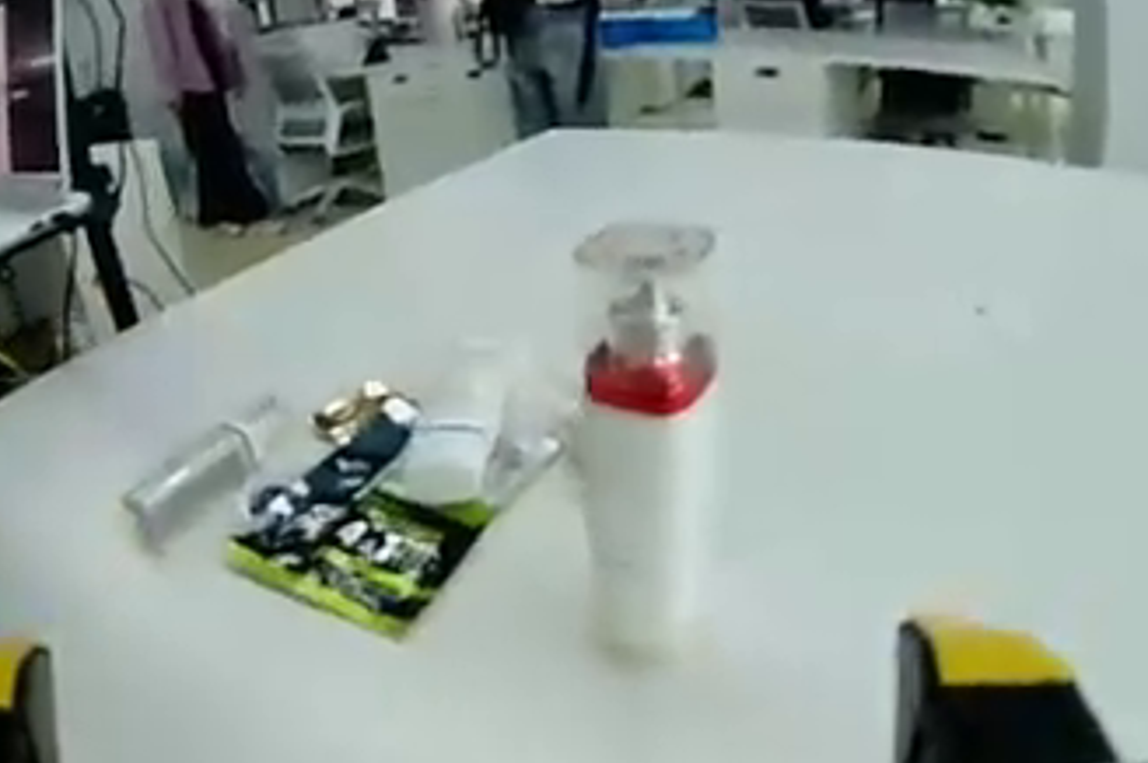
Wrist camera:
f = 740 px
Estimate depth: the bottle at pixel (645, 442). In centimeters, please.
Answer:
Approximately 22 centimeters.
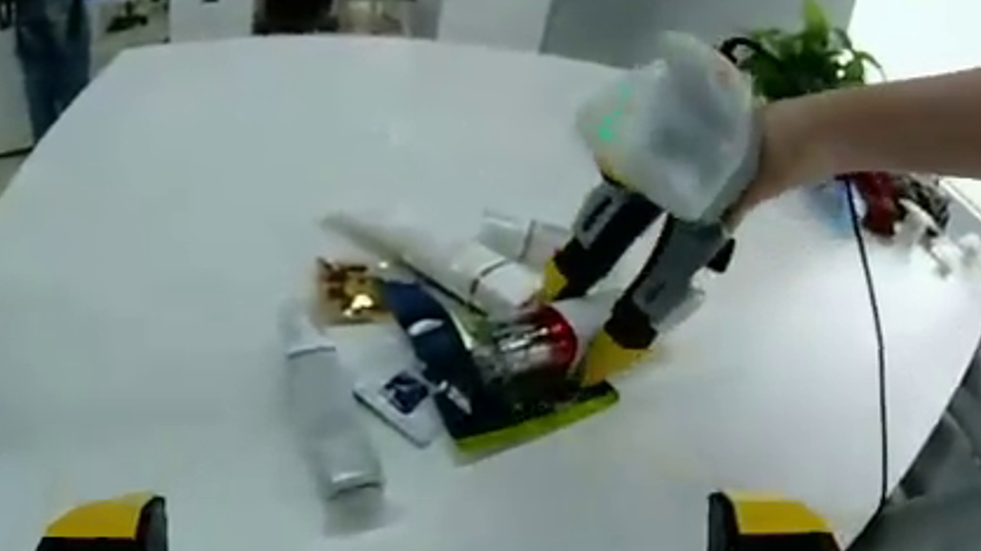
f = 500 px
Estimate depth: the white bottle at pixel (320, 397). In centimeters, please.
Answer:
Approximately 24 centimeters.
